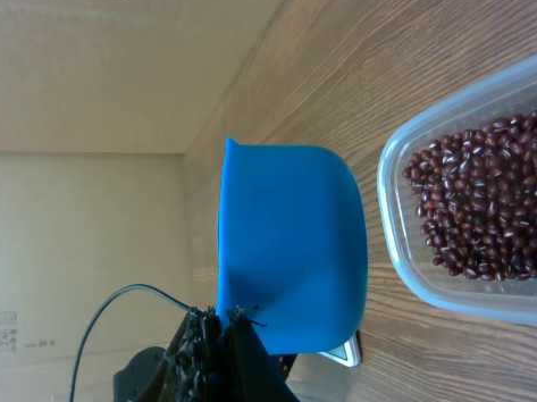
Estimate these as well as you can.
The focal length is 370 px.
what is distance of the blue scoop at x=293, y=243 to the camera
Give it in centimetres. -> Approximately 10.1cm.
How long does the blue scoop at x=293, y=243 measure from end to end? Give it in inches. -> close to 2.5in
